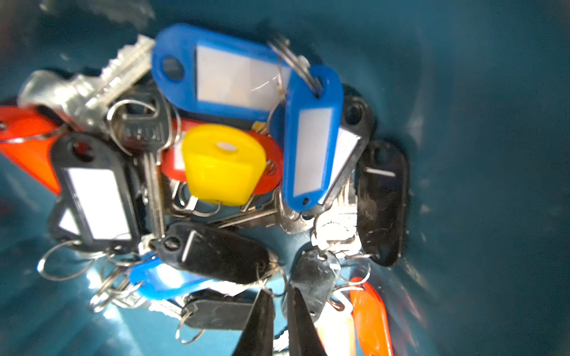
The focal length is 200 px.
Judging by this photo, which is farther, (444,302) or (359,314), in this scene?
(359,314)

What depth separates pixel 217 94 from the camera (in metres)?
0.064

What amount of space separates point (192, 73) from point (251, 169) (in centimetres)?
3.2

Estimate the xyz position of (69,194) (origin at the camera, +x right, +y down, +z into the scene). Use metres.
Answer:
(-0.076, 0.003, 0.072)

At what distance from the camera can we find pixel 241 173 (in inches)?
2.69

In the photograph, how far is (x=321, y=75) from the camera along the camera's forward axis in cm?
6.5

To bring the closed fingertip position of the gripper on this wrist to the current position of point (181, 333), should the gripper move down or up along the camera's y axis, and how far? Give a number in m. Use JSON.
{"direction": "down", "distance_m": 0.028}

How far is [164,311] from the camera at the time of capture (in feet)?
0.342

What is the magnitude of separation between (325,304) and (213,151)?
9.0 cm

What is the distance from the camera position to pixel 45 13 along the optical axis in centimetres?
6.0

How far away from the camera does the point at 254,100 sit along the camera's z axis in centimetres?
6.6

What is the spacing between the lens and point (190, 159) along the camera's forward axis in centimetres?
6.5

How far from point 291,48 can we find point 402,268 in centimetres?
8.6

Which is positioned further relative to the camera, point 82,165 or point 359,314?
point 359,314

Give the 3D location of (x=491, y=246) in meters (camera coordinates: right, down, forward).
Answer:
(0.048, 0.013, 0.046)

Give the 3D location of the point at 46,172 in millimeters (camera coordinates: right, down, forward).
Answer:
(-85, -5, 72)

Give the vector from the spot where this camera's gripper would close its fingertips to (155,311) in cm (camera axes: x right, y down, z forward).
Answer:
(-6.7, 1.2, 1.1)

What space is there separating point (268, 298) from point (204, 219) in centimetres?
4.2

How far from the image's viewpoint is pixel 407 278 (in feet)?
0.251

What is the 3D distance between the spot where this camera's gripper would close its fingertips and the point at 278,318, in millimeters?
29

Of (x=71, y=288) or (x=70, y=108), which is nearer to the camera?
(x=70, y=108)

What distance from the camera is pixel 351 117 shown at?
0.075 m

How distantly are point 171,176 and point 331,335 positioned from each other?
0.379 ft

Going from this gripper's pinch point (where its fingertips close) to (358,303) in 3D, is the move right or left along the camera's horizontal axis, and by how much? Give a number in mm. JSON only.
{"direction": "right", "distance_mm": 40}

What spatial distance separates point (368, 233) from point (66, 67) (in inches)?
4.78
